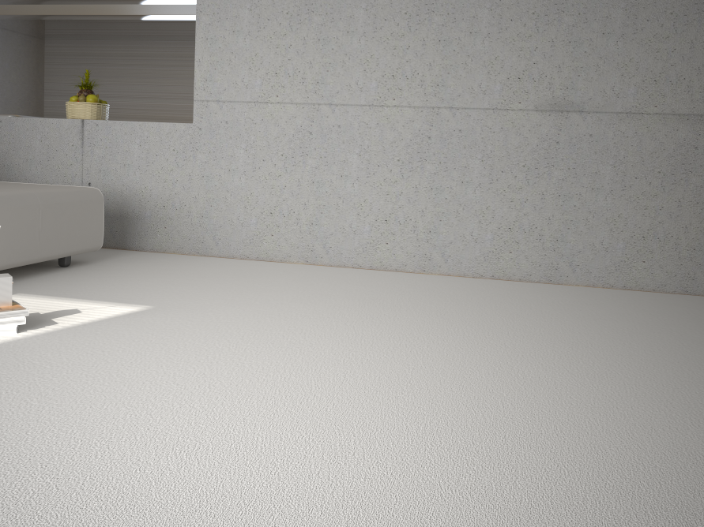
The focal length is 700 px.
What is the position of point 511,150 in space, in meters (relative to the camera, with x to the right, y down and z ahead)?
(1.10, -0.78, 4.77)

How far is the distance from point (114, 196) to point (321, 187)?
5.56 feet

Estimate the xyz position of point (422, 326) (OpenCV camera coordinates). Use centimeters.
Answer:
(34, 30, 345)

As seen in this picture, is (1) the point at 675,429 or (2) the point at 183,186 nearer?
(1) the point at 675,429

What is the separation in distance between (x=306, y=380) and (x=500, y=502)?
39.1 inches

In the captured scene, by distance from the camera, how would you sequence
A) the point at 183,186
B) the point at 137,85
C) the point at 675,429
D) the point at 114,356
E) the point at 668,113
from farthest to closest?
the point at 137,85, the point at 183,186, the point at 668,113, the point at 114,356, the point at 675,429

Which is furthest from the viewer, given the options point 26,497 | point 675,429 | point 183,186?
point 183,186

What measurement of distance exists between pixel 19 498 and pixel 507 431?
1336mm

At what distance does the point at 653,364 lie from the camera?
295cm

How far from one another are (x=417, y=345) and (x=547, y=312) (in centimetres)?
113

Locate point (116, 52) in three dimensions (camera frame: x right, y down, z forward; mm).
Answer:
(-3340, -2995, 9735)

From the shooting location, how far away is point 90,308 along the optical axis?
3.52 m

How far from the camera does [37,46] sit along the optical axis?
982cm

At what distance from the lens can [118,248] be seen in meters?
5.55

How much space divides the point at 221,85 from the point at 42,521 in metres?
4.10

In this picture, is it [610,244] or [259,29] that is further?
[259,29]

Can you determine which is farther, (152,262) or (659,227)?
(152,262)

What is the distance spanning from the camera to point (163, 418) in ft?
7.05

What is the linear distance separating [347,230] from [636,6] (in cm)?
248

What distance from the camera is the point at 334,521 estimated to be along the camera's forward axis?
1.60 metres

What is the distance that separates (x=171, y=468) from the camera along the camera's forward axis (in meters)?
1.83

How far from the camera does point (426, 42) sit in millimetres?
4794

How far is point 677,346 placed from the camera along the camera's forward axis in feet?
10.7
